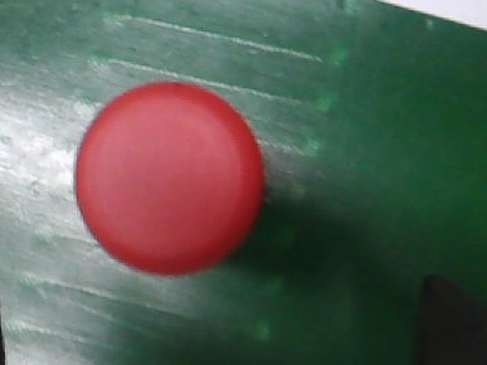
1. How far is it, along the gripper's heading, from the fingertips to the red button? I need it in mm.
It's 5 mm.
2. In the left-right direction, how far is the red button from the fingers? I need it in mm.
10 mm to the left.
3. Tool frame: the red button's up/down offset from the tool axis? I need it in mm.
31 mm up in the tool frame.
